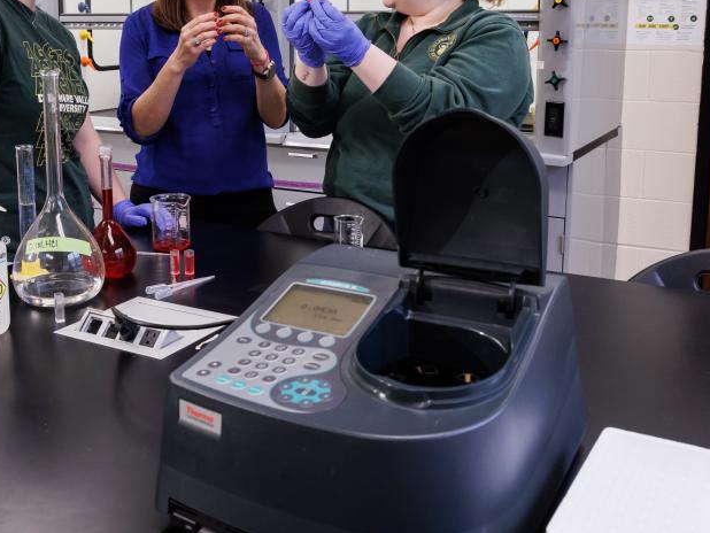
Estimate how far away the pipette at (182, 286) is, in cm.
130.5
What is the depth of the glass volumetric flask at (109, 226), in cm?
137.6
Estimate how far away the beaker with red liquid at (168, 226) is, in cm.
143.9
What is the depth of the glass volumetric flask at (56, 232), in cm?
127.1
